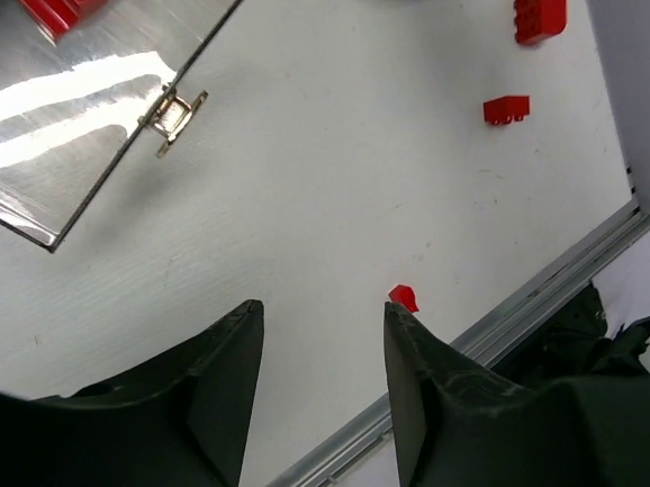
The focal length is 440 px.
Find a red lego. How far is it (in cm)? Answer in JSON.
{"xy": [540, 7], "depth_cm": 43.7}
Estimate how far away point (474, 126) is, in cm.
44.9
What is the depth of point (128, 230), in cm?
31.2
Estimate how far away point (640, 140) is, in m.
0.591
